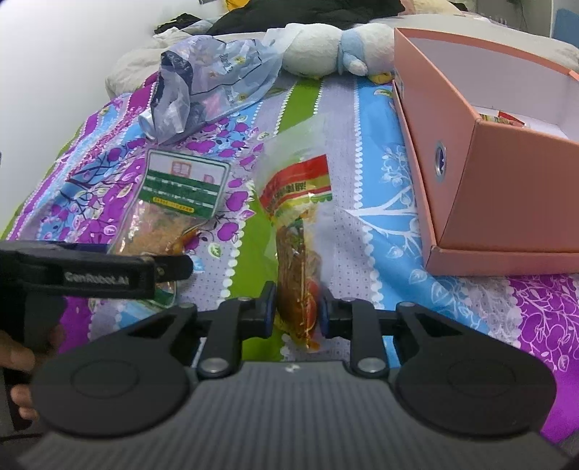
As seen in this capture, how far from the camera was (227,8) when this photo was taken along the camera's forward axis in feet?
4.299

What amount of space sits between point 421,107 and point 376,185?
3.42 inches

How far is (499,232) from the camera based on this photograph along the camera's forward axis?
125 mm

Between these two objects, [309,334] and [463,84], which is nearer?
[309,334]

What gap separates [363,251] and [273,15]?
744 mm

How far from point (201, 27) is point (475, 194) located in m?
1.132

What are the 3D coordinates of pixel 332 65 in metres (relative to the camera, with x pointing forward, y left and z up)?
(0.396, -0.067, 0.269)

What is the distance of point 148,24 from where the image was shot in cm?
128.9

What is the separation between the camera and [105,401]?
3.6 cm

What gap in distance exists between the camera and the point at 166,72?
0.977ft

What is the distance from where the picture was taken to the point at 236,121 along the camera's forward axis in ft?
1.263

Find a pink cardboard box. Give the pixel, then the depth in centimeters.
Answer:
[488, 169], 10.1 centimeters

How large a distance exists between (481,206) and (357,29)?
39.4cm

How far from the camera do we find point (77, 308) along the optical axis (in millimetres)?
192

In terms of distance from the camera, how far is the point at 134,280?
13.9 centimetres

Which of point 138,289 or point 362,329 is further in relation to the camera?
point 138,289

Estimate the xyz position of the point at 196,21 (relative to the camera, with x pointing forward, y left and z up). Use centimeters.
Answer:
(147.2, 71.6, 149.8)
